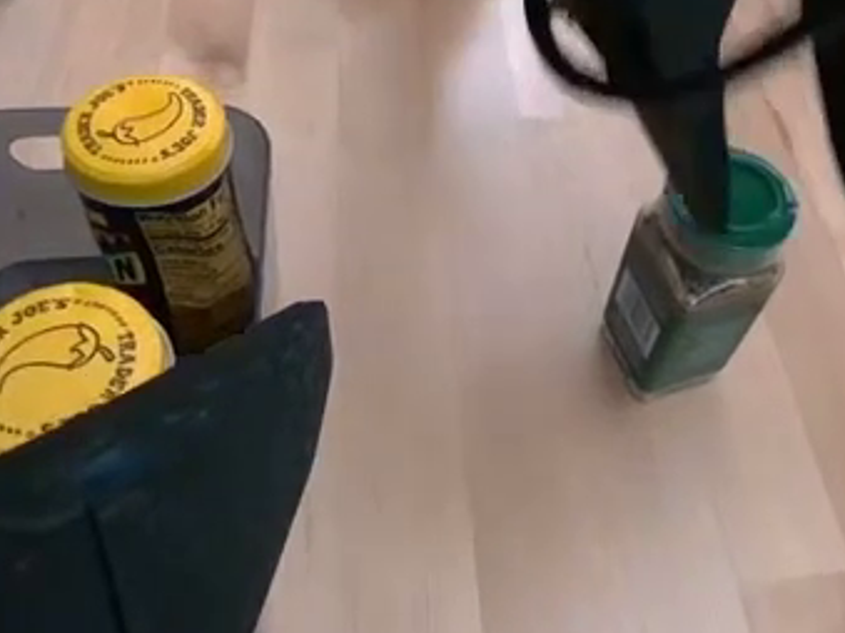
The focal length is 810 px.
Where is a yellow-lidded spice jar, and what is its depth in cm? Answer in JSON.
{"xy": [150, 143], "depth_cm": 24.1}
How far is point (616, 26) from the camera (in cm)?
19.6
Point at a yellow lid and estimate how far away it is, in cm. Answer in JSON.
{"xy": [66, 350], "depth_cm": 19.8}
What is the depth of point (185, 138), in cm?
24.5
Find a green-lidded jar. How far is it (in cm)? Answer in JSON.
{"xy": [699, 277], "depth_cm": 26.8}
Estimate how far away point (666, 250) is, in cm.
27.6
